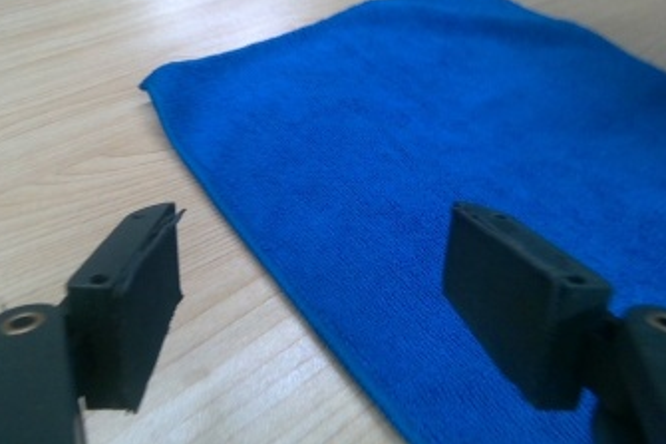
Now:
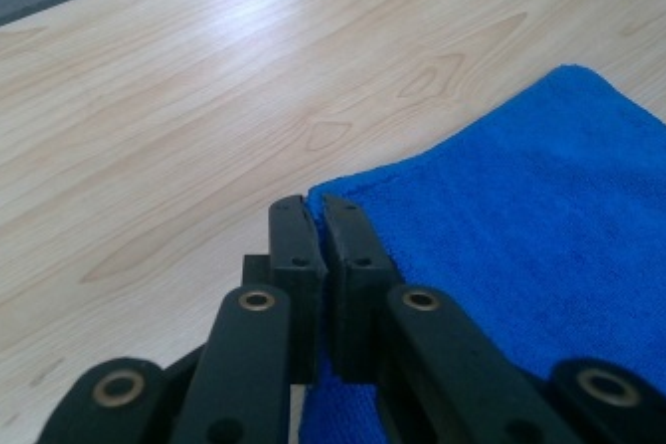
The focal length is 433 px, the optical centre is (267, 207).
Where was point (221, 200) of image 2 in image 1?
[71, 100]
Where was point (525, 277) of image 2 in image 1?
[313, 165]
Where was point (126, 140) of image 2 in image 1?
[11, 58]
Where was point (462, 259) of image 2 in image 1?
[260, 149]
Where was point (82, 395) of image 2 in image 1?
on the gripper
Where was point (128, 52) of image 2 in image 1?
[39, 5]
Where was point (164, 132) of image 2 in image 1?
[44, 55]
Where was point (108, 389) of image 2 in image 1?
on the gripper
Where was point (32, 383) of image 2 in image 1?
out of view
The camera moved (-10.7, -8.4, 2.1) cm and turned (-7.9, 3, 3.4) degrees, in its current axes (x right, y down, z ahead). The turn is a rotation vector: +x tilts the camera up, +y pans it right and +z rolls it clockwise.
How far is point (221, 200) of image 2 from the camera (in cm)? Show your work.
Same point in image 1: (71, 100)
Lens distortion: small
Corrected for the turn = (71, 100) rotated by (7.9, -3, -3.4) degrees = (25, 44)
Shift in x = 25 − 221 = -196 px
Pixels from centre = 25 − 267 = -242 px
Depth = (focal length × move right − pixels from centre × move ahead) ÷ shift = (433 × (-10.7) − (-242) × 2.1) ÷ (-196) = (-4633.1 − (-508.2)) ÷ (-196) = -4124.9 ÷ (-196) = 21.0 cm
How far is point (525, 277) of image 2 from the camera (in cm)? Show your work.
Same point in image 1: (313, 165)
Lens distortion: small
Corrected for the turn = (313, 165) rotated by (7.9, -3, -3.4) degrees = (287, 102)
Shift in x = 287 − 525 = -238 px
Pixels from centre = 287 − 267 = 20 px
Depth = (focal length × move right − pixels from centre × move ahead) ÷ shift = (433 × (-10.7) − 20 × 2.1) ÷ (-238) = (-4633.1 − 42) ÷ (-238) = -4675.1 ÷ (-238) = 19.6 cm
